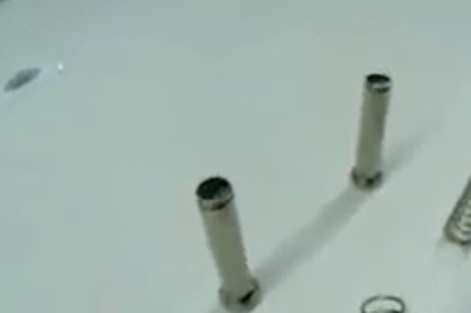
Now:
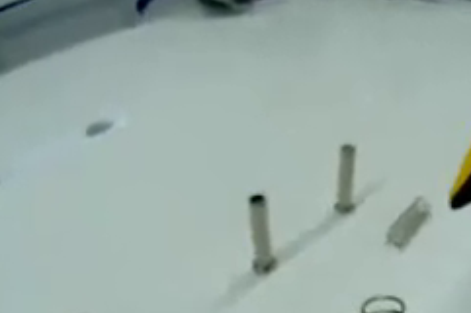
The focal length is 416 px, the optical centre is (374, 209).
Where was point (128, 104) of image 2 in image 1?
[68, 53]
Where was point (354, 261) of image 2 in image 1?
[394, 279]
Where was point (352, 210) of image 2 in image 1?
[378, 182]
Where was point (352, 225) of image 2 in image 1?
[378, 207]
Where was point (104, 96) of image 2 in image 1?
[41, 45]
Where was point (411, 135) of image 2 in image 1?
[442, 68]
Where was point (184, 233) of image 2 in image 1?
[112, 237]
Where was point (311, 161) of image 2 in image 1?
[307, 105]
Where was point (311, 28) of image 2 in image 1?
out of view
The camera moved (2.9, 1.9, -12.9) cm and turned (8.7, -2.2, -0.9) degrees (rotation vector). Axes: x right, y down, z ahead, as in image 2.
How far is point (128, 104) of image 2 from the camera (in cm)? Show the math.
Same point in image 1: (68, 53)
Lens distortion: too large to triangulate
Depth by eye ~ 48.4 cm
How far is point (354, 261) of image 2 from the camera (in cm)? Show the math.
Same point in image 1: (394, 279)
Lens distortion: small
Corrected for the turn = (394, 279) rotated by (-8.7, 2.2, 0.9) degrees = (409, 347)
Disparity in y = 347 - 261 = 86 px
Pixels from centre = 347 - 209 = 138 px
Depth = (focal length * move down - pixels from centre * move ahead) / disparity = (416 * 1.9 - 138 * (-12.9)) / 86 = (790.4 - (-1780.2)) / 86 = 2570.6 / 86 = 29.9 cm
